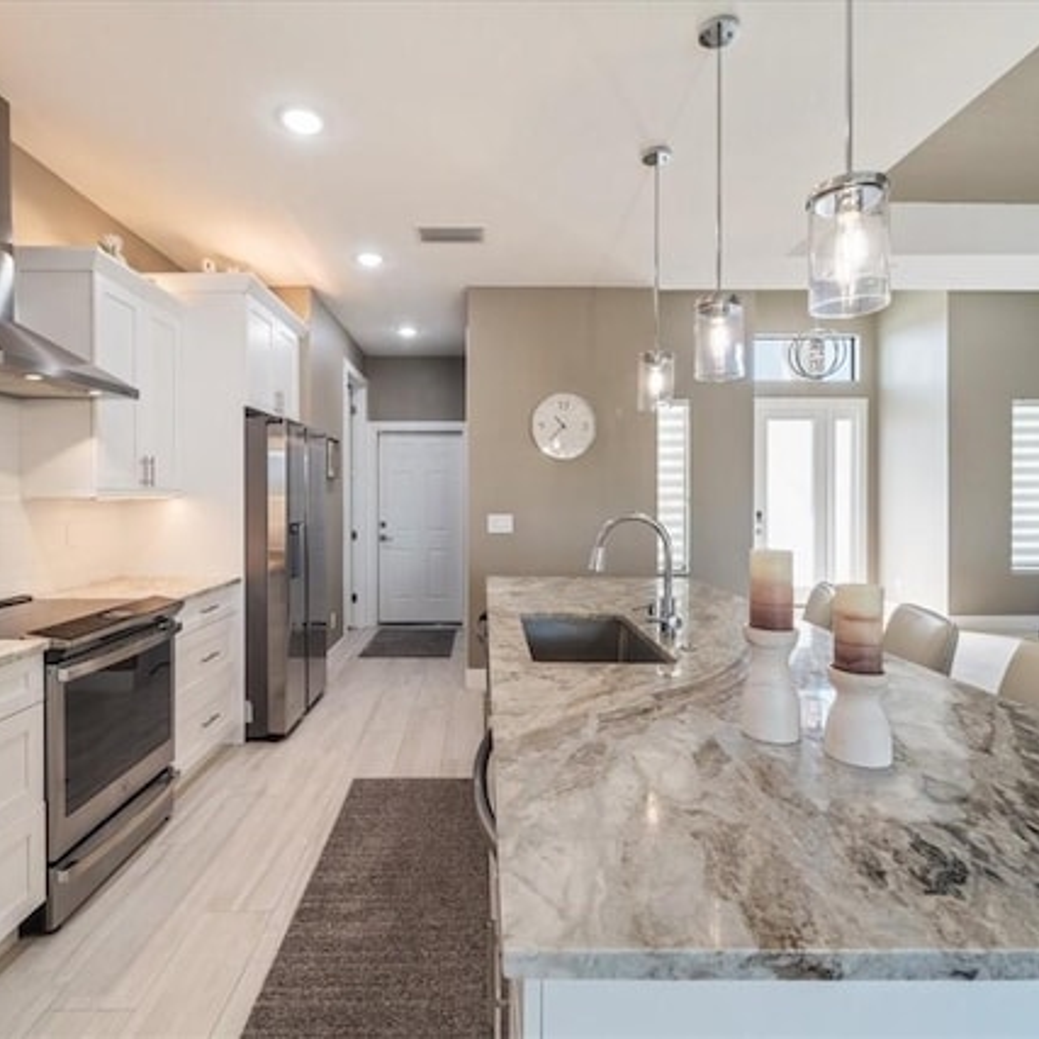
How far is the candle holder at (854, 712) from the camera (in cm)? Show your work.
Opposite edges: (859, 674), (859, 768)
Actual size ≈ 15.1 cm
Apparent size = 768 - 674 = 94 px
Focal length ≈ 630 px
Distance = focal length × actual size / apparent size = 630 × 15.1 / 94 = 101.2 cm
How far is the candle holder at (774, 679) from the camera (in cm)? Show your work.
Opposite edges: (771, 630), (771, 744)
Actual size ≈ 20.2 cm
Apparent size = 744 - 630 = 114 px
Distance = focal length × actual size / apparent size = 630 × 20.2 / 114 = 111.6 cm
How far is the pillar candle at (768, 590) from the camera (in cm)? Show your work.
Opposite edges: (771, 548), (771, 632)
Actual size ≈ 15.3 cm
Apparent size = 632 - 548 = 84 px
Distance = focal length × actual size / apparent size = 630 × 15.3 / 84 = 114.8 cm
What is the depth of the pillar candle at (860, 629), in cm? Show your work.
Opposite edges: (857, 583), (857, 674)
Actual size ≈ 14.4 cm
Apparent size = 674 - 583 = 91 px
Distance = focal length × actual size / apparent size = 630 × 14.4 / 91 = 99.7 cm
